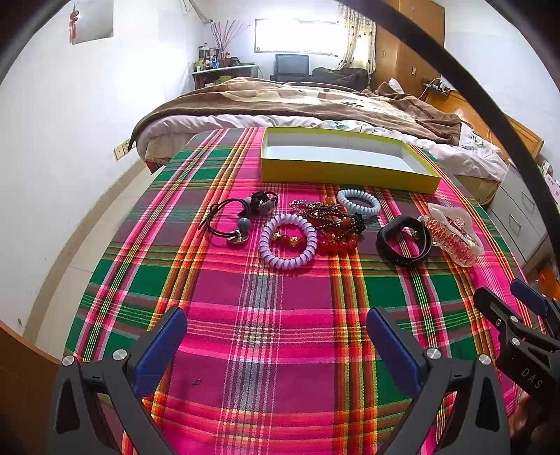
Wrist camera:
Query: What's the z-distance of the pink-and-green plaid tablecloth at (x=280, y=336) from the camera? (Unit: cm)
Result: 14.1 cm
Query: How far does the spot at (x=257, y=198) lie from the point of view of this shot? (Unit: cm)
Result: 22.1 cm
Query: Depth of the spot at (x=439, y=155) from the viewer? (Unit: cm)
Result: 64.3 cm
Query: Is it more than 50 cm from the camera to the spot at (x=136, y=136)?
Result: Yes
